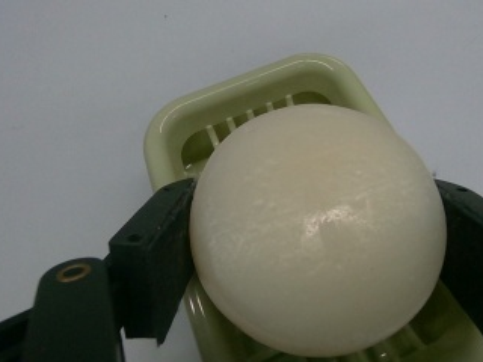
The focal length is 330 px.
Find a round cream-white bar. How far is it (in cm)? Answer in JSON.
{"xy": [317, 222], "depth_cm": 6.9}
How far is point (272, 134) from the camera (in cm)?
8.1
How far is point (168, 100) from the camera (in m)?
0.164
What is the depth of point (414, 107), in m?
0.154
